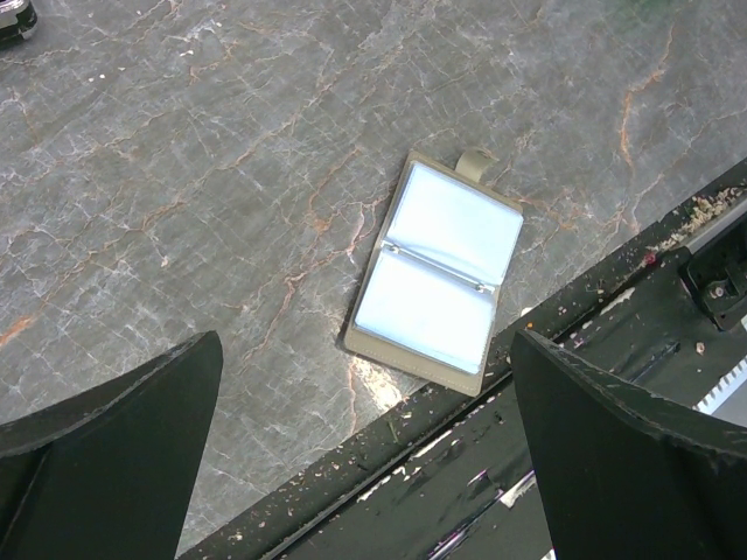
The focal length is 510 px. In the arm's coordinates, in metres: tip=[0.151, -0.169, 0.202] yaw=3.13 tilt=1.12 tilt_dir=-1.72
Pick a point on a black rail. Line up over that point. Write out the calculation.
Black rail: pixel (476, 467)
Where the gripper would land: (285, 373)
Gap right in the image ≈ 0.137 m
Gap up in the image ≈ -0.063 m
Image right, in the arm's axes = (cos(yaw), sin(yaw)) = (cos(3.13), sin(3.13)) = (-1.000, 0.012)
Image up, in the arm's axes = (-sin(yaw), cos(yaw)) = (-0.012, -1.000)
Move = gap right × image right + gap up × image up = 0.137 × (-1.000, 0.012) + (-0.063) × (-0.012, -1.000) = (-0.136, 0.065) m
New position = tip + move = (0.151, -0.169) + (-0.136, 0.065) = (0.015, -0.104) m
Length of the move = √((-0.136)² + 0.065²) = 0.151 m
Lined up before moving (within 0.02 m)? 0.151 ≥ 0.02, so no
